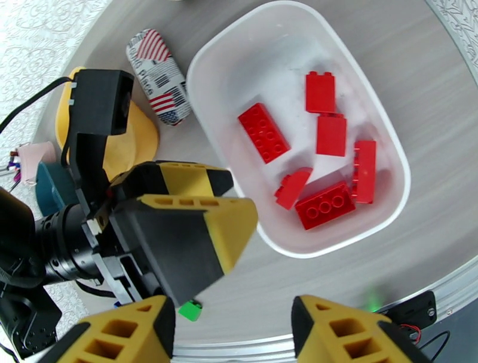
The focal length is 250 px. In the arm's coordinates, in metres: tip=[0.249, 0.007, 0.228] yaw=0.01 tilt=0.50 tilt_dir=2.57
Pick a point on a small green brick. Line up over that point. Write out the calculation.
Small green brick: pixel (191, 309)
Where the gripper would land: (316, 192)
Error right in the image: about -0.183 m
Error up in the image: about -0.223 m
Image right, in the arm's axes = (cos(yaw), sin(yaw)) = (cos(0.01), sin(0.01)) = (1.000, 0.010)
Image up, in the arm's axes = (-sin(yaw), cos(yaw)) = (-0.010, 1.000)
Move = error right * image right + error up * image up = -0.183 * (1.000, 0.010) + (-0.223) * (-0.010, 1.000) = (-0.181, -0.225) m
Goal = tip + move = (0.249, 0.007) + (-0.181, -0.225) = (0.068, -0.218) m
Length of the move = sqrt((-0.181)^2 + (-0.225)^2) = 0.289 m
Already lined up (within 0.02 m)? 0.289 >= 0.02, so no
